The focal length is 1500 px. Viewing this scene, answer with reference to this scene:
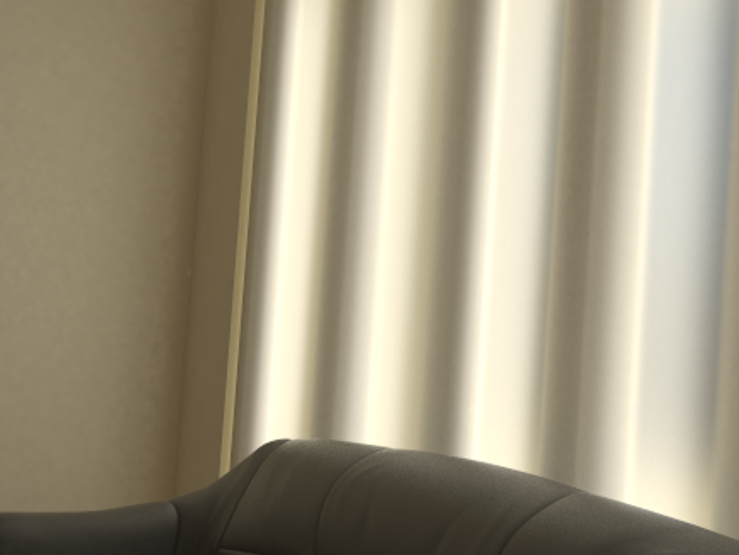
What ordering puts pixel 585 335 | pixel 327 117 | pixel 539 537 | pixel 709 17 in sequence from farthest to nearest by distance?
pixel 327 117 → pixel 585 335 → pixel 709 17 → pixel 539 537

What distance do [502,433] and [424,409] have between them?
347mm

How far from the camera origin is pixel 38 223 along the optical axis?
5.11 metres

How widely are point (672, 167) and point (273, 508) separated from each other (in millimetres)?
1362

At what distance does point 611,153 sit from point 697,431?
69 cm

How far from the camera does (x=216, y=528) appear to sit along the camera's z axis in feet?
13.7

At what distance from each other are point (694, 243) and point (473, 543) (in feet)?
2.62

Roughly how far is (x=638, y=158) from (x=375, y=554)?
3.55 feet

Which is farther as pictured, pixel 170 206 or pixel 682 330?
pixel 170 206

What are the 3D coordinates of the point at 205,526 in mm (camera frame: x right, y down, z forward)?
(-453, 686, 4186)

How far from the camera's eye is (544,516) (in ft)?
10.3

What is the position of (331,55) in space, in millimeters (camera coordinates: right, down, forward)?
(-119, -691, 4642)

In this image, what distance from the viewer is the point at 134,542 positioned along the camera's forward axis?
411 cm

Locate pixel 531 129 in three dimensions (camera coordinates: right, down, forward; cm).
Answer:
(41, -37, 378)

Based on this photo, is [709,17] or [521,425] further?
[521,425]

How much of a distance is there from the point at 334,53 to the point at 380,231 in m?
0.65

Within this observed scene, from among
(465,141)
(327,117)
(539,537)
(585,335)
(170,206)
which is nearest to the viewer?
(539,537)

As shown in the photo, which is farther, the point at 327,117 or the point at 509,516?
the point at 327,117

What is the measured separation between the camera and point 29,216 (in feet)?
16.7

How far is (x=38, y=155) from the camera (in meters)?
5.10

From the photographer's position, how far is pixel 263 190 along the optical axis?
496cm

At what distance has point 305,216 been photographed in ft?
15.5

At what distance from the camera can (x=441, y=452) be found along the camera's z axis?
158 inches
